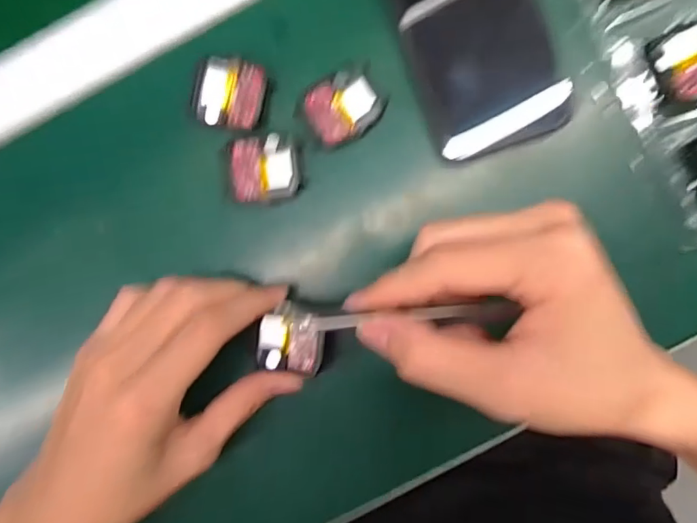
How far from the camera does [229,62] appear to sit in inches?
11.29

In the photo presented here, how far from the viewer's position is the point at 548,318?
0.19m

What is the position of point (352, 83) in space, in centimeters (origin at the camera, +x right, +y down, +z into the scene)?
(0.3, -10.2, 28.5)

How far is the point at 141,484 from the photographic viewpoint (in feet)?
0.81

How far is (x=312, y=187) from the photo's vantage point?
1.003 feet

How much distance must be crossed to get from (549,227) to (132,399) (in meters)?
0.19

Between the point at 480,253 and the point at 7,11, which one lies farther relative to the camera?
the point at 7,11

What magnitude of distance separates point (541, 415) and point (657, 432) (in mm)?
60

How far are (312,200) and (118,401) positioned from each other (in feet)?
0.50

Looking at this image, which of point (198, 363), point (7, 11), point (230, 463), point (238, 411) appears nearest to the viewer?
point (198, 363)

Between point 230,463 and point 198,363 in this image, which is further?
point 230,463

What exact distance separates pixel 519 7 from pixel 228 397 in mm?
262

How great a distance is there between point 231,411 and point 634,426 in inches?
7.46

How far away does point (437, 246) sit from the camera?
200mm

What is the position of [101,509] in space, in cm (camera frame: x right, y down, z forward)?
(-12.0, 12.0, 24.6)

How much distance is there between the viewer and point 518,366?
19.3 cm

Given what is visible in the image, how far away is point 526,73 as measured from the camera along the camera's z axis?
0.931ft

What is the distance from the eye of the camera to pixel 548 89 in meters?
0.28

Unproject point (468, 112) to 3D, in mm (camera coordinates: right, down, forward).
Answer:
(70, -87, 290)

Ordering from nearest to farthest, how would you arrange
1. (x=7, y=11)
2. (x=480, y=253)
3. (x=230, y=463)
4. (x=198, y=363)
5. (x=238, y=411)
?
(x=480, y=253)
(x=198, y=363)
(x=238, y=411)
(x=230, y=463)
(x=7, y=11)

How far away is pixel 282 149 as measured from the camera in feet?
0.94

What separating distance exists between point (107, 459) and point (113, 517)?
39 millimetres
